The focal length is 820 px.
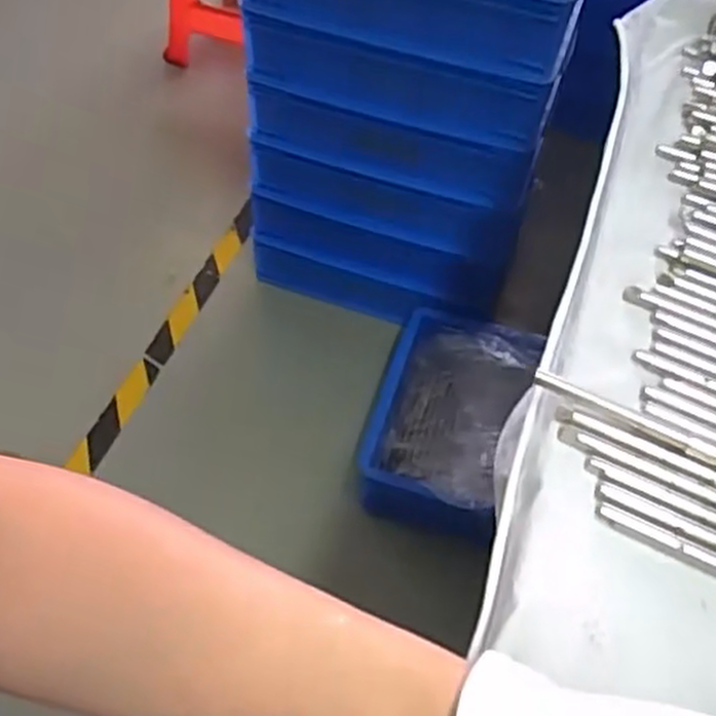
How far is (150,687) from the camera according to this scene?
0.968 feet

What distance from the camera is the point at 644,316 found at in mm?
419

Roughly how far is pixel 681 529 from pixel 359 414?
0.85 metres

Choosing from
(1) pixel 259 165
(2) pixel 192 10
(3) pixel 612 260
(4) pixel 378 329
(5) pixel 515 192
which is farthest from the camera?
(2) pixel 192 10

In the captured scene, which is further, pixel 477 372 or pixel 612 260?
pixel 477 372

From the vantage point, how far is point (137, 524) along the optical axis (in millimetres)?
307

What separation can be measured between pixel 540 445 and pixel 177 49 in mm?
1548

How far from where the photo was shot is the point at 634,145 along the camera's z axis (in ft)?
1.66

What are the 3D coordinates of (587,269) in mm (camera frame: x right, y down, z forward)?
(126, -49, 445)

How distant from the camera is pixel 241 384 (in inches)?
49.49

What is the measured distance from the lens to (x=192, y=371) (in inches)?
50.27

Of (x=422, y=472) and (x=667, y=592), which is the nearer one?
(x=667, y=592)

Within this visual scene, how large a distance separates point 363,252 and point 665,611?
945 millimetres

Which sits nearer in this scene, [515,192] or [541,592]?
[541,592]

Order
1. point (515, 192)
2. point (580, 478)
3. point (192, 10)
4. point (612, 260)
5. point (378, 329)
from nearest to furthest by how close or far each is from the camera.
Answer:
point (580, 478) < point (612, 260) < point (515, 192) < point (378, 329) < point (192, 10)

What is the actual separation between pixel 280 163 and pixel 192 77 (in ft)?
2.78

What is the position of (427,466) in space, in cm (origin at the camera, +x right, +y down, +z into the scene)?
(9.0, 13.8, 107.2)

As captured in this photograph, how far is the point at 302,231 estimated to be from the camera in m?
1.25

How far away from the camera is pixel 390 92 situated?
100.1 centimetres

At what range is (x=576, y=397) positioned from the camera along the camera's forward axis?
0.38 meters

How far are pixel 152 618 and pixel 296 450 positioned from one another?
0.90 meters

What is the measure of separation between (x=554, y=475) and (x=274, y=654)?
14.9cm

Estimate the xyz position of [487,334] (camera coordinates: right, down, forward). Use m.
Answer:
(0.184, -0.035, 1.164)
